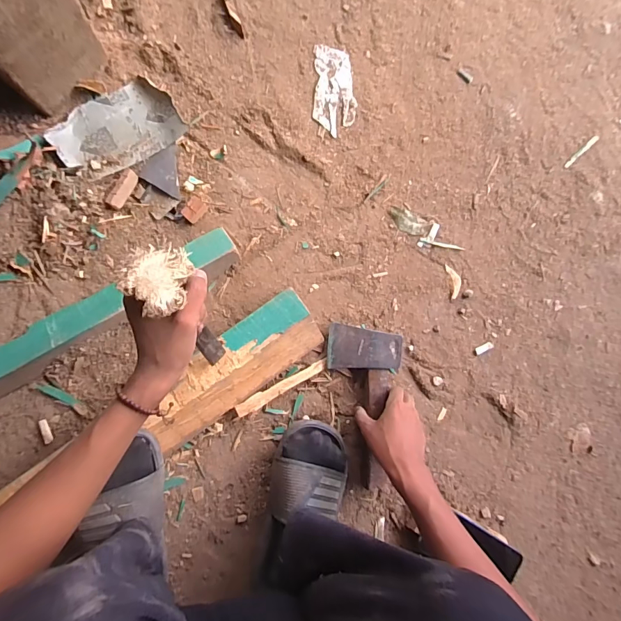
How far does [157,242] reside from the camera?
1.877ft

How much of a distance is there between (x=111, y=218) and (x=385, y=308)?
0.419m

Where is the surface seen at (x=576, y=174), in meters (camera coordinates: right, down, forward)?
(0.453, -0.232, 0.681)

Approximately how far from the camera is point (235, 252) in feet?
1.860

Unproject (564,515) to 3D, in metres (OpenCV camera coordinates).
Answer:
(0.437, 0.353, 0.689)

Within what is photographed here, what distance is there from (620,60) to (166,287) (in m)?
0.858

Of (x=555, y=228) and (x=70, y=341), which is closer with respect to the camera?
(x=70, y=341)

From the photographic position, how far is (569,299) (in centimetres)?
68.8

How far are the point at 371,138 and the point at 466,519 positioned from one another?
2.001 ft

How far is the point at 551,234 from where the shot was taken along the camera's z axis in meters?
0.681

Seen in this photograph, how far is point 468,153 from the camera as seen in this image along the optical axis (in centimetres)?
64.9

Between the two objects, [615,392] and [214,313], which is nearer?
[214,313]

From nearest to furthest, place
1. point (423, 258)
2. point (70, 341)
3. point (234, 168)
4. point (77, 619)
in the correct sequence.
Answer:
1. point (77, 619)
2. point (70, 341)
3. point (234, 168)
4. point (423, 258)

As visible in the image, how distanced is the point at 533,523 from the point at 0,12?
3.189ft

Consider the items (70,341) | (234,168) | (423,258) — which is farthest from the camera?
(423,258)

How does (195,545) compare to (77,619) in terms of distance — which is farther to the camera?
(195,545)

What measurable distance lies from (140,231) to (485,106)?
0.575 metres

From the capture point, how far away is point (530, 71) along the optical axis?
65.9cm

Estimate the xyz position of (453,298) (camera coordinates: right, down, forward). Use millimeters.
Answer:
(233, -20, 652)

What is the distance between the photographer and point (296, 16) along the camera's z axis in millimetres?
596

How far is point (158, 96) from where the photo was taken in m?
0.554

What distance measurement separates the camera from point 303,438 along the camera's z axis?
1.831 feet

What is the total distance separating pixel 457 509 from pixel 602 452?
0.962 ft
